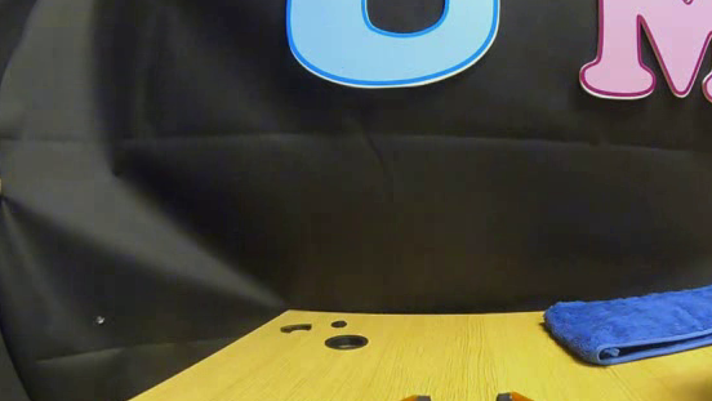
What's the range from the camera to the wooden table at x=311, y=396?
Looking through the camera, the wooden table at x=311, y=396 is about 13.4 inches away.
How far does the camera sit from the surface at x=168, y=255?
The z-distance from the camera to the surface at x=168, y=255 is 24.0 inches.
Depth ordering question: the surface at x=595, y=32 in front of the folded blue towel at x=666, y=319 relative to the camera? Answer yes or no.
no
